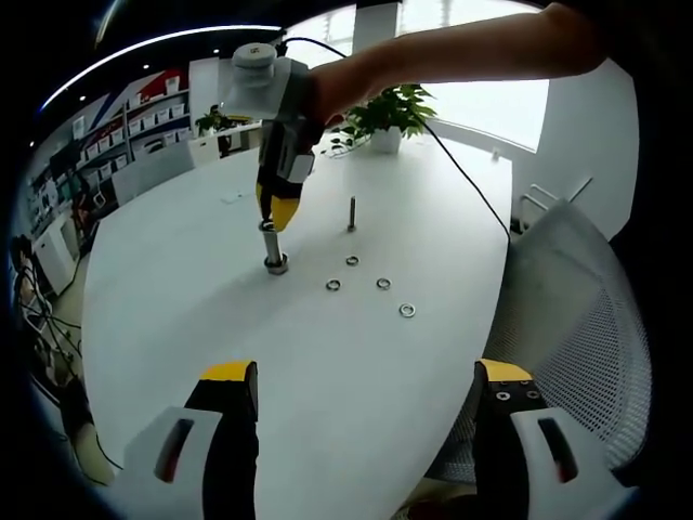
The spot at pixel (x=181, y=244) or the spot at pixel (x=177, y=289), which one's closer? Between the spot at pixel (x=177, y=289) and the spot at pixel (x=181, y=244), the one that comes first in depth is the spot at pixel (x=177, y=289).
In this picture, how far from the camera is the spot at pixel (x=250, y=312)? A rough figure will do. The z-distance from the camera to the spot at pixel (x=250, y=312) is 242 millimetres.
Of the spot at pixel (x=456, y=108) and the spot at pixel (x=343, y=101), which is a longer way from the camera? Comparing the spot at pixel (x=343, y=101) and the spot at pixel (x=456, y=108), the more distant object is the spot at pixel (x=456, y=108).
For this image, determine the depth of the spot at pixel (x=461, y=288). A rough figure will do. In this image, the depth of the spot at pixel (x=461, y=288) is roughly 292 millimetres.
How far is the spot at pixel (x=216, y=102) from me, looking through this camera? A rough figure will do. The depth of the spot at pixel (x=216, y=102) is 2917 millimetres.
